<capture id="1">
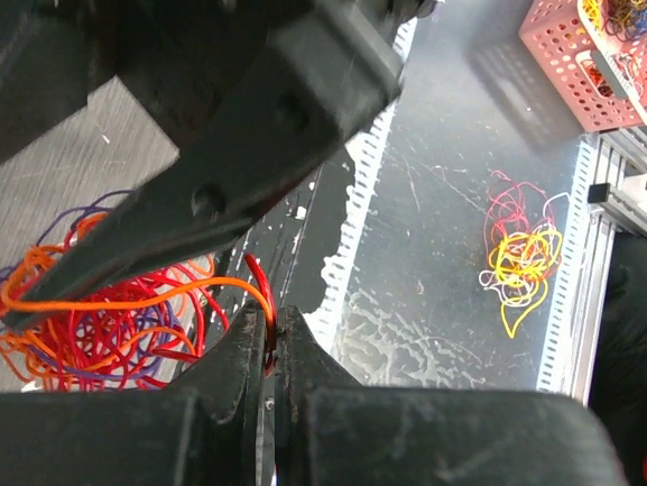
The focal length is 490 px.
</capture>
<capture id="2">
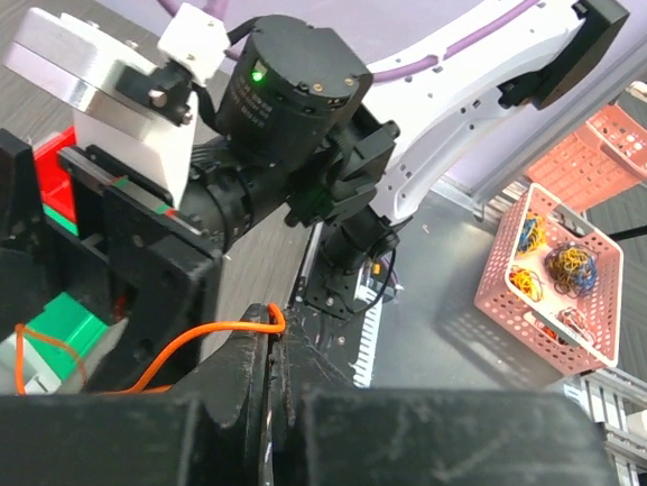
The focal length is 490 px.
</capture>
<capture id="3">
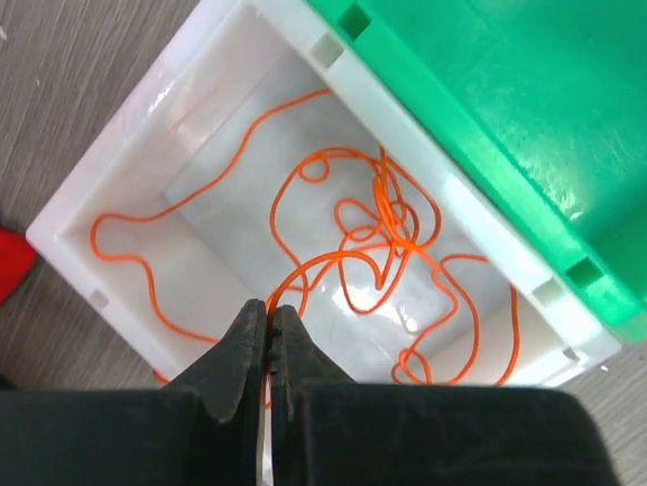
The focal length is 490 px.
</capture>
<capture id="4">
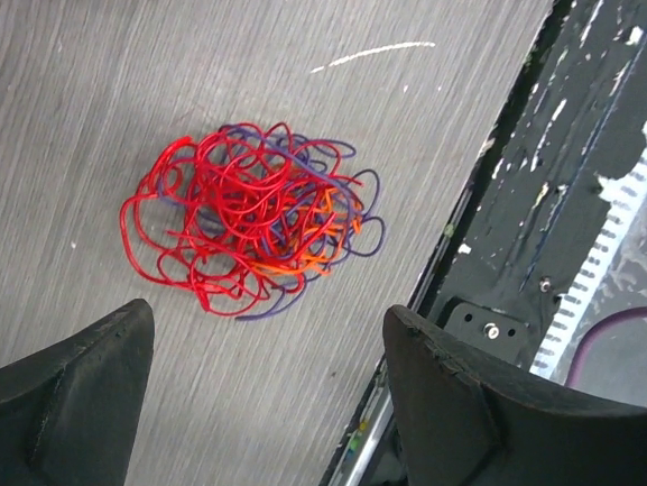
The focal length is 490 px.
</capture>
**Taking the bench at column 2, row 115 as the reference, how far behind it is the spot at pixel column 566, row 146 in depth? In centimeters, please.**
around 11.3 centimetres

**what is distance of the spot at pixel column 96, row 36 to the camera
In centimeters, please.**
around 24.3 centimetres

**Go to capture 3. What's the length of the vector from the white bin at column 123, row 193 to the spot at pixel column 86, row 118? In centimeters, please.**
around 8.2 centimetres

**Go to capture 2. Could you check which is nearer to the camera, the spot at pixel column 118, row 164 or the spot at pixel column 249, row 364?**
the spot at pixel column 249, row 364

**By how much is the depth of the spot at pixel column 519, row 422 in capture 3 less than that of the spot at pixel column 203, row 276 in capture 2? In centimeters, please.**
14.2 centimetres

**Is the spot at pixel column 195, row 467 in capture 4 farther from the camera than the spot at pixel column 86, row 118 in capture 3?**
yes

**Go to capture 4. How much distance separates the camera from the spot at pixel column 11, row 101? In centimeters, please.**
around 23.7 centimetres

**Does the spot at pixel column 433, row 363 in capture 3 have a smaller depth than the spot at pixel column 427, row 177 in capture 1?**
yes

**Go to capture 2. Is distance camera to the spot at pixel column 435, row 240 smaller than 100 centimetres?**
yes

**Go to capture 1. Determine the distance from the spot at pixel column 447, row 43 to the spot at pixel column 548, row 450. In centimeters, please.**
around 61.7 centimetres

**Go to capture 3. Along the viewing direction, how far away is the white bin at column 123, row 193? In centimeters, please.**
around 17.0 centimetres

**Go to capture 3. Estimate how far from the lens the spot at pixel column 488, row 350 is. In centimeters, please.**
around 20.2 centimetres

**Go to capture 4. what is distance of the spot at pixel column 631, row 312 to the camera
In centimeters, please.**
around 40.3 centimetres

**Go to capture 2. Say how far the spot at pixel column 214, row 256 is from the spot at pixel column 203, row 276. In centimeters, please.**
around 0.9 centimetres

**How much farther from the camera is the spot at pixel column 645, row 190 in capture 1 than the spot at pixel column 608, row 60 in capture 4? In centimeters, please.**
48.1 centimetres

